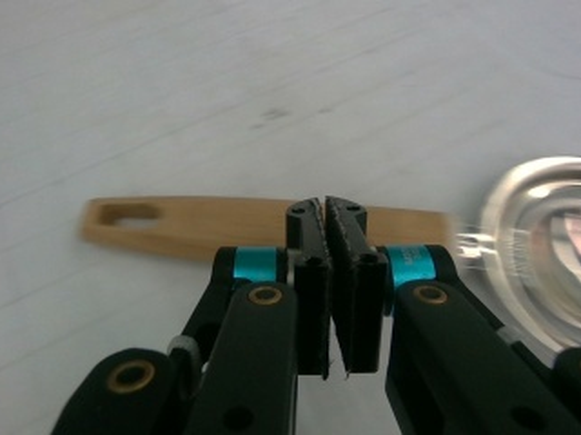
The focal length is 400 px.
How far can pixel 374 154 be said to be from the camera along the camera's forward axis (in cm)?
15.3

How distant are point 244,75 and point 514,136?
11.3 centimetres

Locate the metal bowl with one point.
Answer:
(574, 252)

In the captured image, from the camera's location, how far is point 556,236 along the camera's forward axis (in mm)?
139

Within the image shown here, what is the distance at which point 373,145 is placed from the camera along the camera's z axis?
0.507ft

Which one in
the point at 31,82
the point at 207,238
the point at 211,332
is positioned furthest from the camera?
the point at 31,82

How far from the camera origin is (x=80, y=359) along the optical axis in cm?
11.5

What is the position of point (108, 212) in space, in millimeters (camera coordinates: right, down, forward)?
(-65, -2, 139)

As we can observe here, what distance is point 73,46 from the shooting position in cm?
17.8

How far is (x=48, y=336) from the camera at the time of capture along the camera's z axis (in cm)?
11.8

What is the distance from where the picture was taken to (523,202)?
0.145 meters

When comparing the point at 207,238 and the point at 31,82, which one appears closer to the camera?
the point at 207,238

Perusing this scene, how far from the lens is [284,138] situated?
155 millimetres

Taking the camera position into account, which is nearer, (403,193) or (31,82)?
(403,193)

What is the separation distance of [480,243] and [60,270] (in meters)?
0.143

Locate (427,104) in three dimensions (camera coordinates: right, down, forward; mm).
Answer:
(57, -47, 165)

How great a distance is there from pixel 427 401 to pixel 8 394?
4.61 inches

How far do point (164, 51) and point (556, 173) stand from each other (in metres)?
0.169
